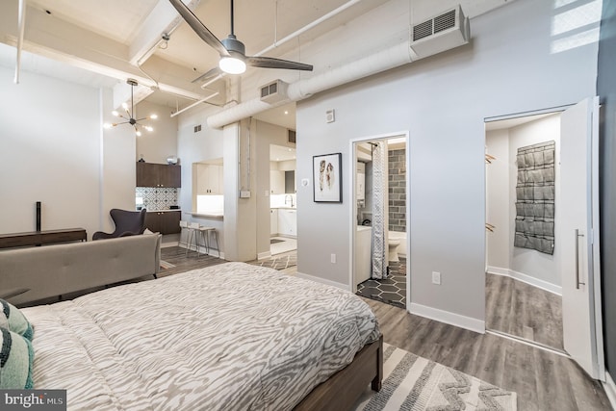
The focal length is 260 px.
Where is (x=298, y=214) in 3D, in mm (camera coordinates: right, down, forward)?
(-148, 140, 4141)

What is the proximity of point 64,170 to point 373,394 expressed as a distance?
645 cm

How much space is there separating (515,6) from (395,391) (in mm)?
3402

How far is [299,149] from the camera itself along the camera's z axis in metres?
4.08

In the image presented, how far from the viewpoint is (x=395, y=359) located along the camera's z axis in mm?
2121

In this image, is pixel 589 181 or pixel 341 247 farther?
pixel 341 247

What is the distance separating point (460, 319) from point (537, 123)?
10.7ft

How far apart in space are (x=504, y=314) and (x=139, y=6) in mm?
5604

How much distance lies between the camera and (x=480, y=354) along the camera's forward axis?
2176mm

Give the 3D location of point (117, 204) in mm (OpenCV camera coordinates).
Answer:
(-3987, -20, 5359)

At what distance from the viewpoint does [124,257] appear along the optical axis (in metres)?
3.40

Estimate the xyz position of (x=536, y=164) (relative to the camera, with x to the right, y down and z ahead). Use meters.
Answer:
(3.38, -0.61, 3.78)

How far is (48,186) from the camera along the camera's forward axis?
191 inches

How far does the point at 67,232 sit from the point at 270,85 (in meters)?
4.65

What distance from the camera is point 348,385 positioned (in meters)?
1.46

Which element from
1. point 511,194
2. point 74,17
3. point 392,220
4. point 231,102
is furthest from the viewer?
point 392,220

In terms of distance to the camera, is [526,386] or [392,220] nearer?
[526,386]

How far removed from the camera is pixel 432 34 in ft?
7.70

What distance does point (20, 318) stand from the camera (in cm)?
123

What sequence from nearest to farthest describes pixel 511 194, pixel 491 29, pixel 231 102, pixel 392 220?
pixel 491 29
pixel 511 194
pixel 231 102
pixel 392 220

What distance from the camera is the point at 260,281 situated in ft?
6.57

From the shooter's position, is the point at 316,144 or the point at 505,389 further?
the point at 316,144

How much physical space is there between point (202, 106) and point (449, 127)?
559 cm
